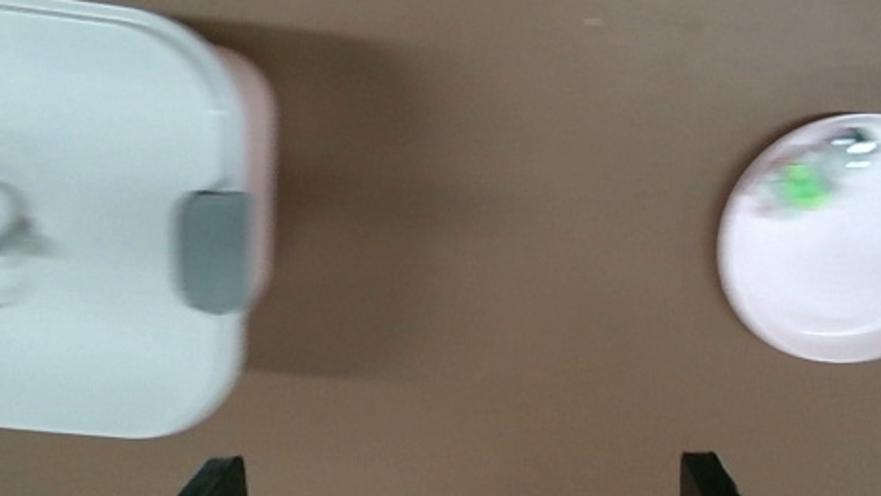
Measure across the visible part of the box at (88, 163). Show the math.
Actual size ≈ 23.5 cm
Edges: (88, 2), (88, 434)
Size in pixels = 434 - 2 = 432 px
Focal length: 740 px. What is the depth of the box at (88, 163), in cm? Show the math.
Depth = focal length * actual size / size in pixels = 740 * 23.5 / 432 = 40.3 cm
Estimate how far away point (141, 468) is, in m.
0.583
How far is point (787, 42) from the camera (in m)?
0.509
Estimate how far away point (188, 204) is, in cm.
37.3
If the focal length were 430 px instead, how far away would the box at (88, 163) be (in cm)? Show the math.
Depth = focal length * actual size / size in pixels = 430 * 23.5 / 432 = 23.4 cm
